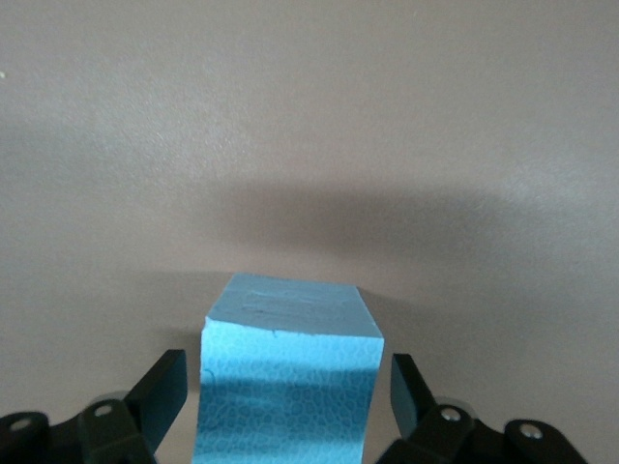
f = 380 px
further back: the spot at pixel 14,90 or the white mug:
white mug not found
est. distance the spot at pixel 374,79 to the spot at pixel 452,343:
12.8 centimetres
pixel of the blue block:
291,386
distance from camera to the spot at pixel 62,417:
17.6 centimetres
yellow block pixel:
not in view
